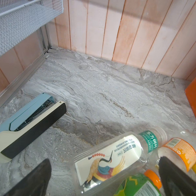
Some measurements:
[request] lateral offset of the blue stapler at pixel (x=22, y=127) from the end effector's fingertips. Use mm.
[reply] Left 159 millimeters.
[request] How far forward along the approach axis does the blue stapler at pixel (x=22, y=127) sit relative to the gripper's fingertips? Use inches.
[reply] Approximately 4.4 inches.
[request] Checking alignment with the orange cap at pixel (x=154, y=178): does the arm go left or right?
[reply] Right.
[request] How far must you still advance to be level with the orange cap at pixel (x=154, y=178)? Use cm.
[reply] Approximately 4.9 centimeters.
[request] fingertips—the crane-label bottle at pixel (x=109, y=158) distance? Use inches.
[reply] Approximately 3.6 inches.
